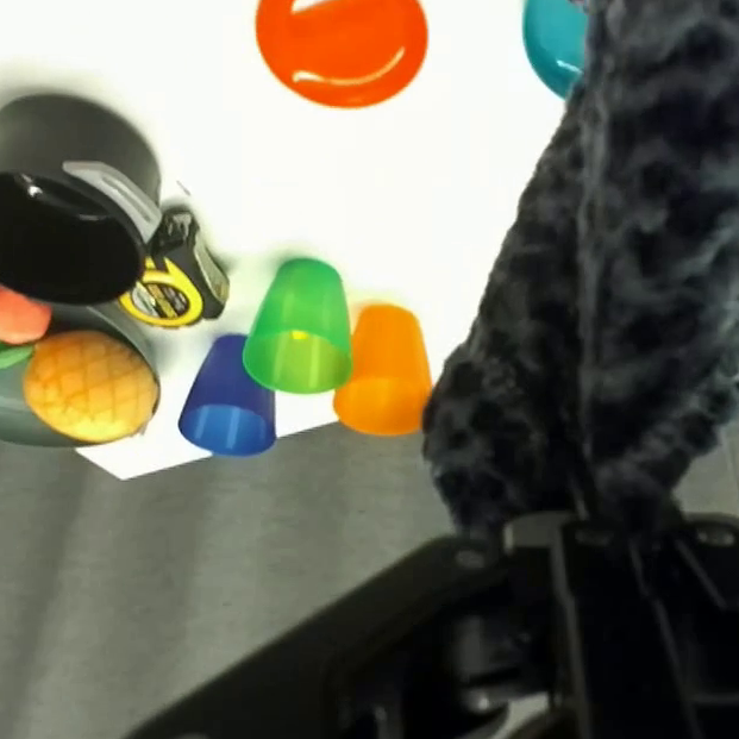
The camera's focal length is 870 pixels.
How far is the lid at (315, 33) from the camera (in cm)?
48.6
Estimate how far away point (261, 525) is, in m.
1.22
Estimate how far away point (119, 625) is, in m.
1.22
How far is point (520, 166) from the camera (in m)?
0.57
